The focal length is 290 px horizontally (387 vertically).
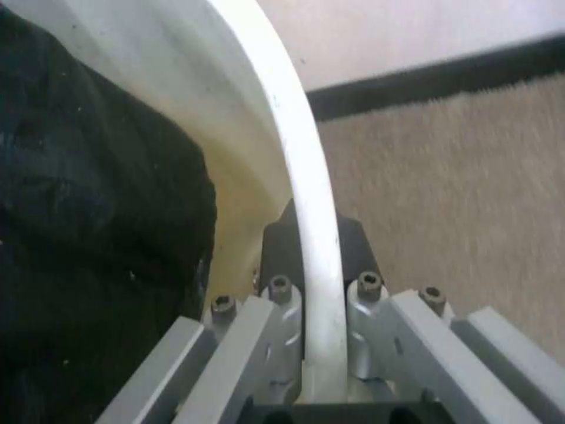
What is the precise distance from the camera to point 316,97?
1.455ft
